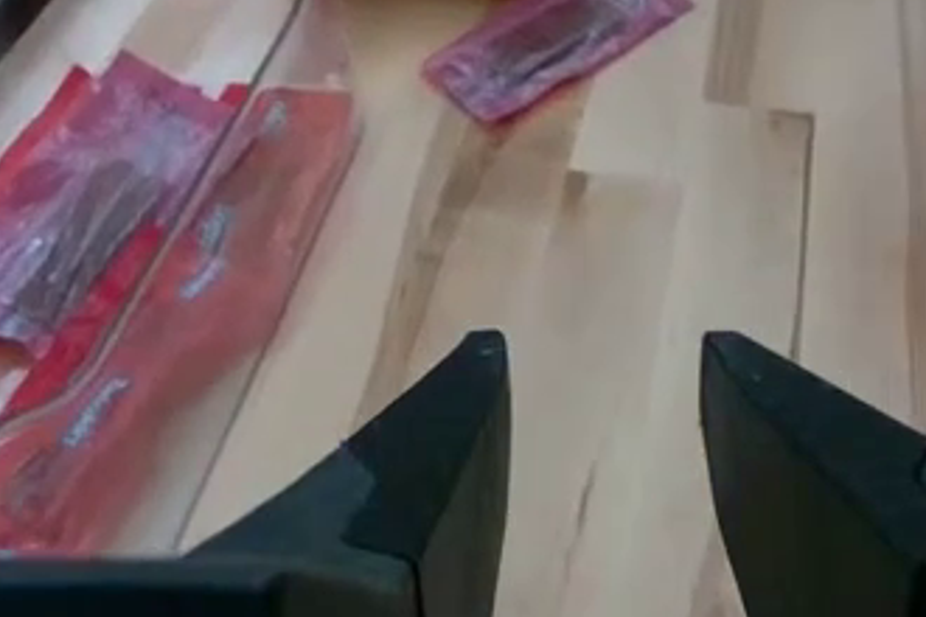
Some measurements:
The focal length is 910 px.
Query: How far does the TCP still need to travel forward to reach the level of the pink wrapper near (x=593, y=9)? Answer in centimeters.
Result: 30.2
